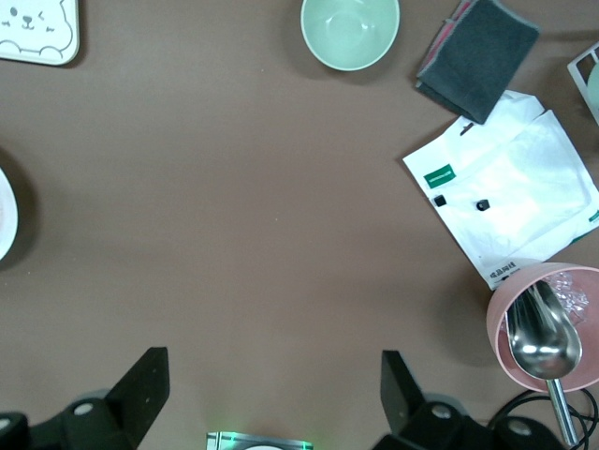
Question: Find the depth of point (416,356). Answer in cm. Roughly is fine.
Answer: 62 centimetres or so.

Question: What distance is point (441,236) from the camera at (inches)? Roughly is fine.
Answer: It's about 22 inches away.

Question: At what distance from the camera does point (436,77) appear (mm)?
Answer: About 491 millimetres from the camera.

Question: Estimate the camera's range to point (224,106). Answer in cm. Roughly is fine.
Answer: 51 centimetres, roughly.

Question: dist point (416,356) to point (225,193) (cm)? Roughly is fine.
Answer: Approximately 42 centimetres.

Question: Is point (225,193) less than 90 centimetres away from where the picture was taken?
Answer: yep

